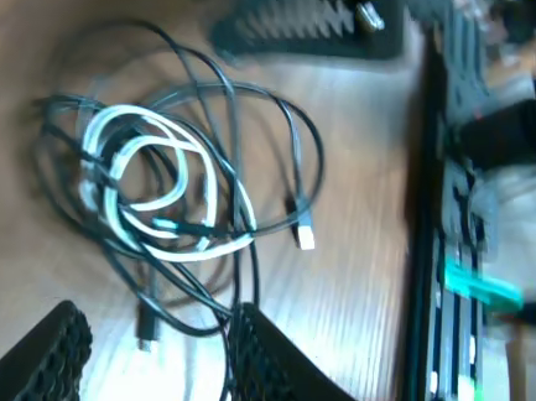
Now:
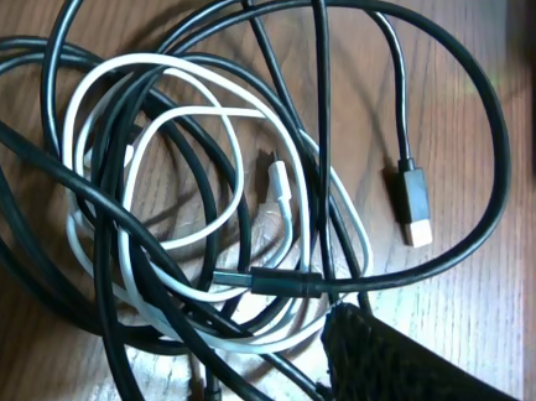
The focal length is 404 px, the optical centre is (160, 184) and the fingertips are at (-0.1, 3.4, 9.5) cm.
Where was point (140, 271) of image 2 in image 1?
[121, 214]
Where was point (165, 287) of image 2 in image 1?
[133, 226]
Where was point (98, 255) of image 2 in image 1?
[98, 199]
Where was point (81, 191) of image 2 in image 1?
[94, 166]
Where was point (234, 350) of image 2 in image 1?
[164, 259]
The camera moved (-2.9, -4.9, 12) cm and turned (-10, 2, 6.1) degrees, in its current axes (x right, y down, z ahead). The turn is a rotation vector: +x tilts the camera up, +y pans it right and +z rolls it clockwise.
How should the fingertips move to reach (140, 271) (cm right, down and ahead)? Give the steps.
Same point in image 1: (121, 214)
Lens distortion: small
Without the rotation = (121, 214) rotated by (10, -2, -6.1) degrees = (106, 148)
Parallax in y = 148 − 271 = -123 px
Pixels from centre = 148 − 184 = -36 px
Depth = (focal length × move down − pixels from centre × move ahead) ÷ parallax = (404 × (-4.9) − (-36) × 12) ÷ (-123) = (-1979.6 − (-432)) ÷ (-123) = -1547.6 ÷ (-123) = 12.6 cm
Right of the camera = (x − centre x) × depth ÷ focal length = (140 − 160) × 12.6 ÷ 404 = -0.6 cm
Down from the camera = (y − centre y) × depth ÷ focal length = (271 − 184) × 12.6 ÷ 404 = 2.7 cm
From the fingertips = (right, down, depth) − fingertips = (-0.6, 2.7, 12.6) − (-0.1, 3.4, 9.5) = (-0.5, -0.7, 3.1) cm
Between the fingers? no
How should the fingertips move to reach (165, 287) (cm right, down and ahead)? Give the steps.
Same point in image 1: (133, 226)
Lens distortion: small
Without the rotation = (133, 226) rotated by (10, -2, -6.1) degrees = (120, 159)
Parallax in y = 159 − 287 = -128 px
Pixels from centre = 159 − 184 = -25 px
Depth = (focal length × move down − pixels from centre × move ahead) ÷ parallax = (404 × (-4.9) − (-25) × 12) ÷ (-128) = (-1979.6 − (-300)) ÷ (-128) = -1679.6 ÷ (-128) = 13.1 cm
Right of the camera = (x − centre x) × depth ÷ focal length = (165 − 160) × 13.1 ÷ 404 = 0.2 cm
Down from the camera = (y − centre y) × depth ÷ focal length = (287 − 184) × 13.1 ÷ 404 = 3.3 cm
From the fingertips = (right, down, depth) − fingertips = (0.2, 3.3, 13.1) − (-0.1, 3.4, 9.5) = (0.3, -0.1, 3.6) cm
Between the fingers? no
